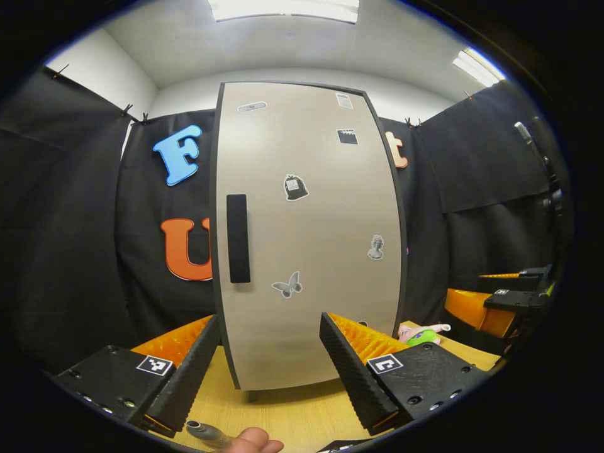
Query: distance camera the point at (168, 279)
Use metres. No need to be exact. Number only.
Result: 0.62
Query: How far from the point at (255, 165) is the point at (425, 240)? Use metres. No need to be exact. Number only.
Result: 0.85
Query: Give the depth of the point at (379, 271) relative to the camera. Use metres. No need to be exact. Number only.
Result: 0.34
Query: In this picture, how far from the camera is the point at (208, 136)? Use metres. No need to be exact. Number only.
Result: 0.76
